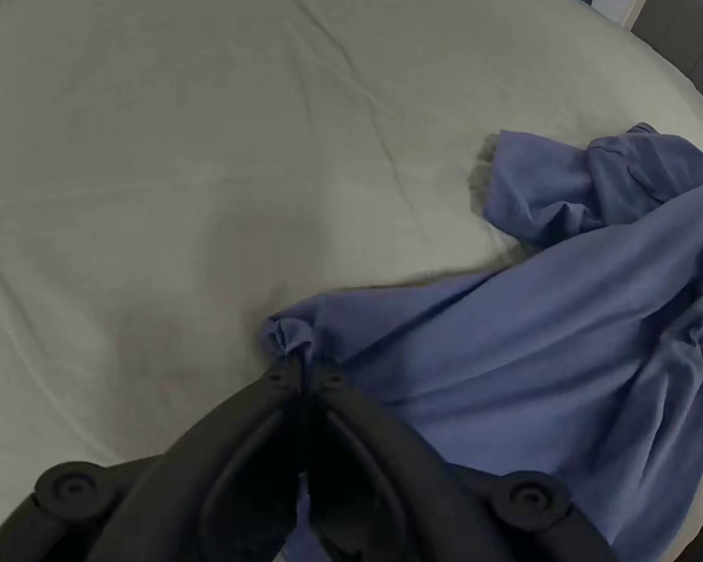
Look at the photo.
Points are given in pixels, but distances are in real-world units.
Going straight from pixel x=369, y=33 to pixel x=397, y=117 covers 10 cm.
In the depth comparison of pixel x=68, y=207 and pixel x=369, y=33, the closer one is pixel x=68, y=207.
In camera coordinates, pixel x=281, y=113 has a depth of 15 cm.
Pixel x=397, y=117 lies at roughly 16 cm from the camera.
Measured in 3D, the distance from pixel x=185, y=234 to pixel x=281, y=113 is 8 cm.
Judging by eye, pixel x=394, y=40 is 20 cm from the camera.
